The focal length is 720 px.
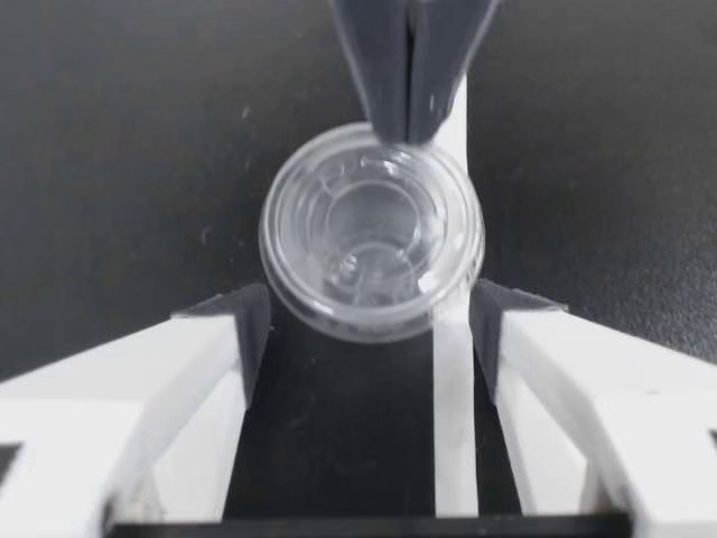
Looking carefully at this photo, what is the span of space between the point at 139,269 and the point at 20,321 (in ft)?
0.096

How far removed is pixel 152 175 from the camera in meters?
0.179

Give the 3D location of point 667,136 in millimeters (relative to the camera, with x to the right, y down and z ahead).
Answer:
(72, -33, 180)

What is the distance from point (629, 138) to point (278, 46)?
9.5 cm

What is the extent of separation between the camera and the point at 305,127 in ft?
0.601

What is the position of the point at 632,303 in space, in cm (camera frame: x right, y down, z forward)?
(5.8, 0.9, 16.4)

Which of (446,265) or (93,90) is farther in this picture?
(93,90)

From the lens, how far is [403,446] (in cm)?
15.4

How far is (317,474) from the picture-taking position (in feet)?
0.499

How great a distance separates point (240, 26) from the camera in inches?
7.69

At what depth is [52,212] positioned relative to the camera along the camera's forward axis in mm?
176

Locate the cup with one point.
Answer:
[373, 229]

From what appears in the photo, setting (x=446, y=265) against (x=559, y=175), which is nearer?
(x=446, y=265)

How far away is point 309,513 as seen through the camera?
14.9 cm

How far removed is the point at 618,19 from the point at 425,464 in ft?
0.423

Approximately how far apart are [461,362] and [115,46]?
4.96 inches

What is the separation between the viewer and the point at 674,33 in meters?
0.191
